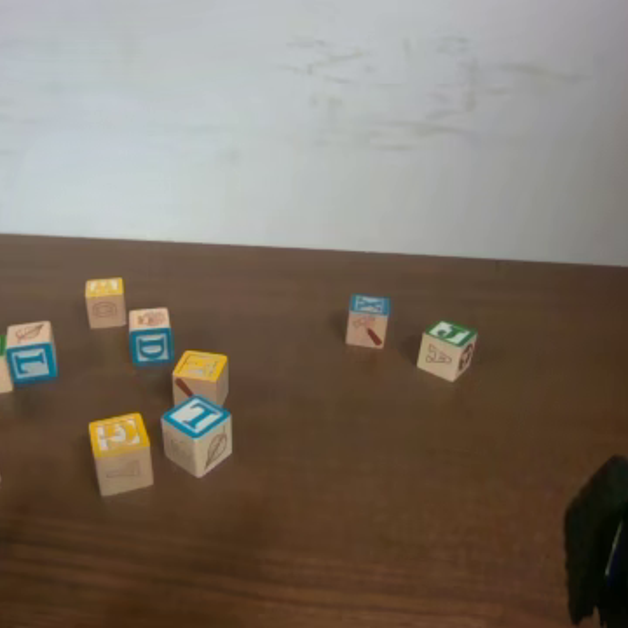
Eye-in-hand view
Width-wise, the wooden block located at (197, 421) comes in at 4.6 centimetres.
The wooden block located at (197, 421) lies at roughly 33.3 centimetres from the camera.
